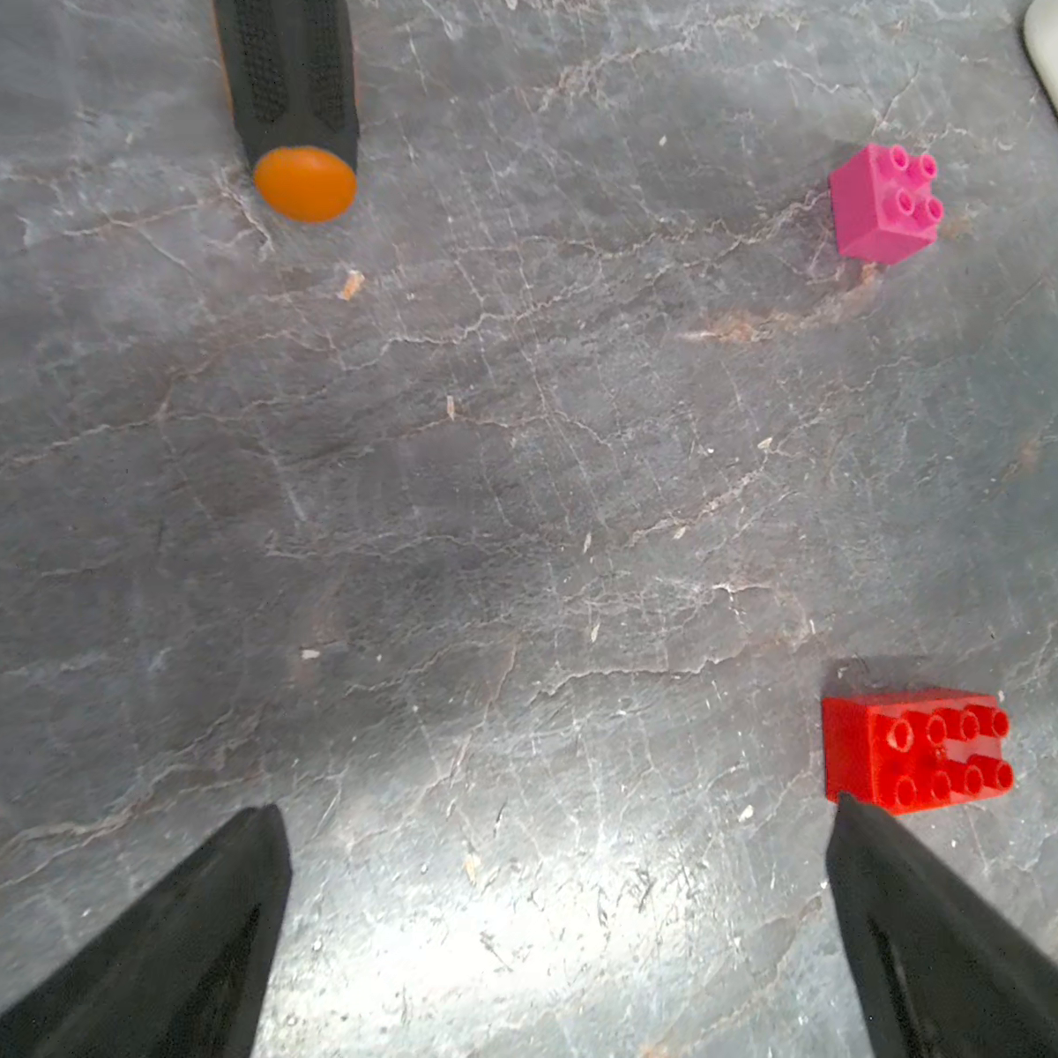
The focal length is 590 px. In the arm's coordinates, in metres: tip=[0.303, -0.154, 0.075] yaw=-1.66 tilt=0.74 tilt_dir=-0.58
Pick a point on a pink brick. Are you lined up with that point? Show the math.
Pink brick: pixel (880, 206)
Where the gripper would land, going straight down: (452, 765)
Error right in the picture ≈ 0.149 m
Error up in the picture ≈ 0.174 m
Picture right, in the arm's axes = (cos(yaw), sin(yaw)) = (cos(-1.66), sin(-1.66)) = (-0.089, -0.996)
Picture up, in the arm's axes = (-sin(yaw), cos(yaw)) = (0.996, -0.089)
Move = error right × picture right + error up × picture up = 0.149 × (-0.089, -0.996) + 0.174 × (0.996, -0.089) = (0.160, -0.164) m
Target = tip + move = (0.303, -0.154) + (0.160, -0.164) = (0.463, -0.318) m
Length of the move = √(0.160² + (-0.164)²) = 0.229 m
Lined up (within 0.02 m)? 0.229 ≥ 0.02, so no
